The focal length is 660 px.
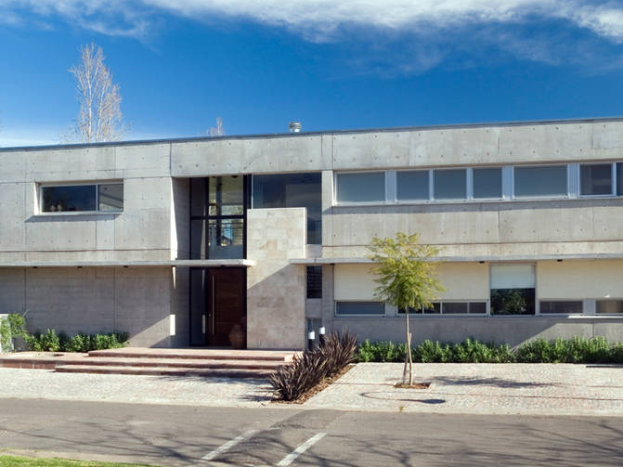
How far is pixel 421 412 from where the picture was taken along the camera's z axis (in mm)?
12163

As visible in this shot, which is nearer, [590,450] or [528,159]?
[590,450]

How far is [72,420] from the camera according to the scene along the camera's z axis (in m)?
12.0

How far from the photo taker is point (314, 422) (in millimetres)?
11257

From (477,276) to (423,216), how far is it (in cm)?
242

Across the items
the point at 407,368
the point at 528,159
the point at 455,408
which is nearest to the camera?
the point at 455,408

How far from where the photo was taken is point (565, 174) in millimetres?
19031

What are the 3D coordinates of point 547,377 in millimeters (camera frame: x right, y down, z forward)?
(5763, 3514, 15548)

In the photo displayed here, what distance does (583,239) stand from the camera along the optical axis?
61.0ft

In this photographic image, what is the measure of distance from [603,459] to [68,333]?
61.7 ft

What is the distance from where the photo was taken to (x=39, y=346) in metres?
22.5

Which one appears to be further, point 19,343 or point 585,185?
point 19,343

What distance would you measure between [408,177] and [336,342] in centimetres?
601

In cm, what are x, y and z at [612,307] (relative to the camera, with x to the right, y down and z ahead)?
(870, 214, 1834)

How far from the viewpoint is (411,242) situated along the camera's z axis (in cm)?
1596

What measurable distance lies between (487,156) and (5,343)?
16.5 m

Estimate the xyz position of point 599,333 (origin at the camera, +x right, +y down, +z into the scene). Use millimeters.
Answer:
(8255, 2868, 18187)

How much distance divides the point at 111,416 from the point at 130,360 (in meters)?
7.18

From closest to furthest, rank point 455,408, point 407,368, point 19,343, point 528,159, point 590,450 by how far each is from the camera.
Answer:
point 590,450 < point 455,408 < point 407,368 < point 528,159 < point 19,343

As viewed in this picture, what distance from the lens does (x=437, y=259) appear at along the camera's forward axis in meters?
18.9

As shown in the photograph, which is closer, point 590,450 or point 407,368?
point 590,450

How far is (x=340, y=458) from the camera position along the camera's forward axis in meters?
8.65

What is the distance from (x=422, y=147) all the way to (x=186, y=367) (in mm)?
9481
